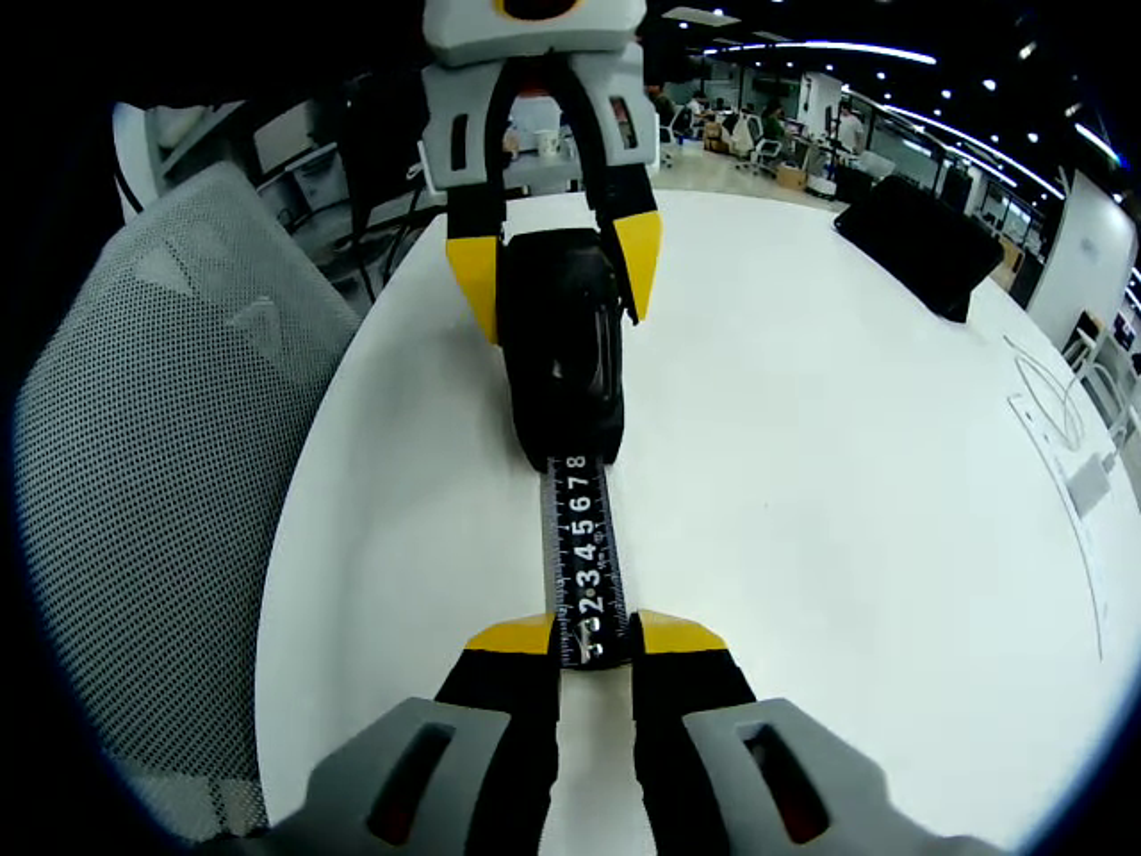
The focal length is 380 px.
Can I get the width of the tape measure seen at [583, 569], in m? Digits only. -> 0.025
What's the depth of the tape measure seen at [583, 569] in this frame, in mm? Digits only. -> 129
